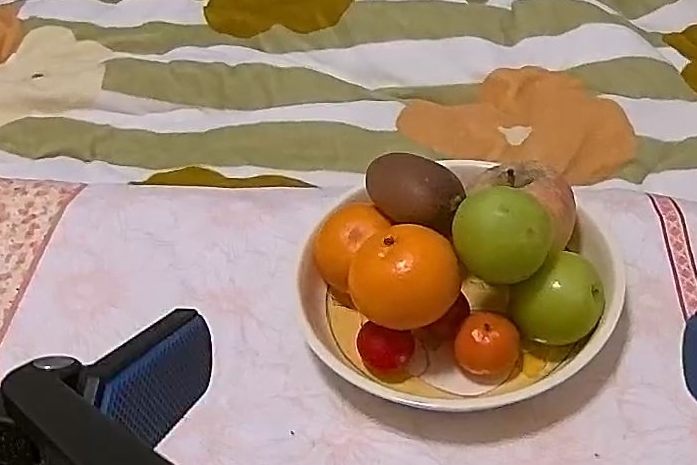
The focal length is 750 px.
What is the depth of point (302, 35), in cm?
103.0
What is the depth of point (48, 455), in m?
0.072
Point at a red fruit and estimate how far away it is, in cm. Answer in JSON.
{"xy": [386, 348], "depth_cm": 39.9}
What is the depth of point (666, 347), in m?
0.423
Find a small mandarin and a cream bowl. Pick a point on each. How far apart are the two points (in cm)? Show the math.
Small mandarin: at (486, 341), depth ≈ 39.3 cm
Cream bowl: at (591, 346), depth ≈ 38.5 cm
Gap across the image ≈ 5.6 cm
Depth gap = 39.3 − 38.5 = 0.8 cm
Distance = √(gap across the image² + depth gap²) = √(5.6² + 0.8²) = 5.7 cm
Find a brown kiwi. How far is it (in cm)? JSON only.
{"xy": [413, 188], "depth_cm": 43.0}
